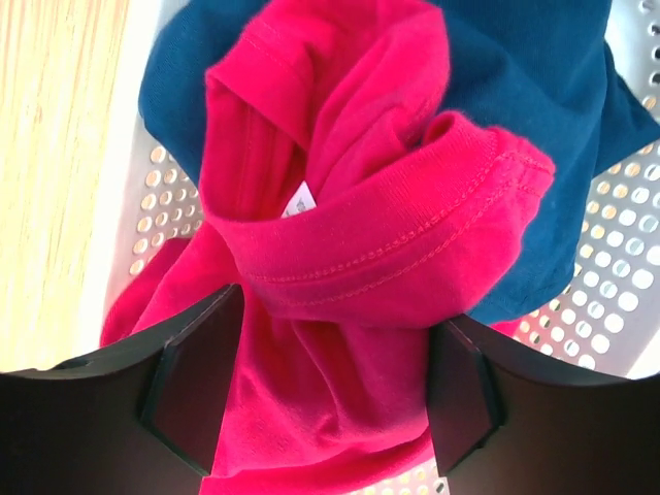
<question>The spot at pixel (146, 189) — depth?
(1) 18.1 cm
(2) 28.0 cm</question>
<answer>1</answer>
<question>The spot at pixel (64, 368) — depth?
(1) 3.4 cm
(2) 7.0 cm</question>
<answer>2</answer>
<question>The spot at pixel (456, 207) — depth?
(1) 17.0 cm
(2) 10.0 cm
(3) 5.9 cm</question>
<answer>2</answer>
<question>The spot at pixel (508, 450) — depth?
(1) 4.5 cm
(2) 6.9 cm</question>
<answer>2</answer>
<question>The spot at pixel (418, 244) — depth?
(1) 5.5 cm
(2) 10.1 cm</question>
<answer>2</answer>
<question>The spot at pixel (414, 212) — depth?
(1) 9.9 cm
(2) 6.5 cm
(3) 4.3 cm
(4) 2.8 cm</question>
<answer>1</answer>
